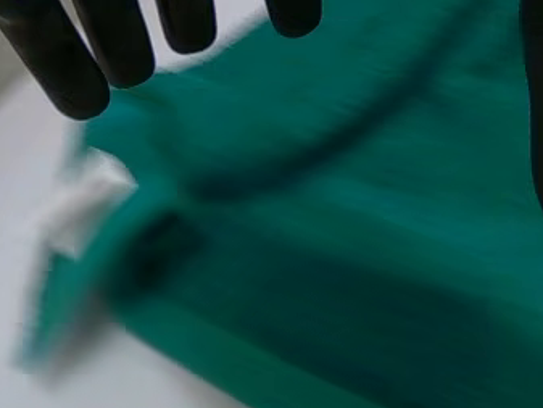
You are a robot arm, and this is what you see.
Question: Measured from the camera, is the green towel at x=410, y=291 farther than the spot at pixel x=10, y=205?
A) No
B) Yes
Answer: A

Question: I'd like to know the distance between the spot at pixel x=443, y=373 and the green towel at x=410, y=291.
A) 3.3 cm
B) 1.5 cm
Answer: A

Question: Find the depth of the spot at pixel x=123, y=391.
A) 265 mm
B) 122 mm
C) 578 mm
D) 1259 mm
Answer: A

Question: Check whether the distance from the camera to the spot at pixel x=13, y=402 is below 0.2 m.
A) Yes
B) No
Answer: B

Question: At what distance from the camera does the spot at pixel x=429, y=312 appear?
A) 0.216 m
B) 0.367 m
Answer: A

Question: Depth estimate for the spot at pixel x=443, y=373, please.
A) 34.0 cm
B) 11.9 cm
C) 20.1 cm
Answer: C

